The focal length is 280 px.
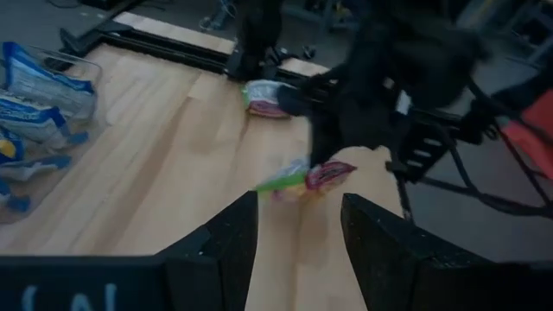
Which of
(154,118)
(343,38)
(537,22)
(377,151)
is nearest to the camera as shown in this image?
(154,118)

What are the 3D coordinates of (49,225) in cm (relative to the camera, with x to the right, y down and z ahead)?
(-30.8, 9.0, 37.2)

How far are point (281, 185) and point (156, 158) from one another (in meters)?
0.235

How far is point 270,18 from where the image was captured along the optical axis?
581 mm

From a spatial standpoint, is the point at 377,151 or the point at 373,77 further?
the point at 377,151

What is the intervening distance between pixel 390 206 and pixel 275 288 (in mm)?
281

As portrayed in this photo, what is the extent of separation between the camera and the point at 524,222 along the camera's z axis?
1972 millimetres

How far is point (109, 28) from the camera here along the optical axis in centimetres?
70.2

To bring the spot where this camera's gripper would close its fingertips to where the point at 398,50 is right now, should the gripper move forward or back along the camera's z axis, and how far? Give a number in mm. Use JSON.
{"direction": "forward", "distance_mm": 170}

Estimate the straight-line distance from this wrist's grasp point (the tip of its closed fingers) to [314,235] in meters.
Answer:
0.371

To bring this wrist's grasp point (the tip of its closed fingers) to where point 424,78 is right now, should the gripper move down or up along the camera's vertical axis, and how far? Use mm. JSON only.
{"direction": "up", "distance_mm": 94}

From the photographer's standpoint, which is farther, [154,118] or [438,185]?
[438,185]

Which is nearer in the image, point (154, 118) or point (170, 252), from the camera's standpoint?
point (170, 252)

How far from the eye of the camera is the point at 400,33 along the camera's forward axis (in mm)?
280

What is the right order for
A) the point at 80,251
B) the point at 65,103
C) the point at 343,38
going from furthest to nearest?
1. the point at 343,38
2. the point at 65,103
3. the point at 80,251

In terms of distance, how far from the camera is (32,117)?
1.233 feet

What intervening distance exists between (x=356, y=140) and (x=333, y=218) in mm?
193

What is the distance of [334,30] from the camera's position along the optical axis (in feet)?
11.398

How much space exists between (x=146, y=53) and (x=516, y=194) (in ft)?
8.981

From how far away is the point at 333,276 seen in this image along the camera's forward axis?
0.422m

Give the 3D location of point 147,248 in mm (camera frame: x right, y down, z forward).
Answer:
(-181, 124, 383)

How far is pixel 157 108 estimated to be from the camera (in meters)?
0.570

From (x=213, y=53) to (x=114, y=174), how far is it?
1.438ft

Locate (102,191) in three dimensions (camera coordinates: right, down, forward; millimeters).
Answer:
(-268, 50, 422)

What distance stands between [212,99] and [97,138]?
0.242m

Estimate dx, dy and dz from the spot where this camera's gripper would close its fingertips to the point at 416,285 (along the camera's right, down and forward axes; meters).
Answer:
(0.020, 0.008, -0.050)

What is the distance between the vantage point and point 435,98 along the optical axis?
272mm
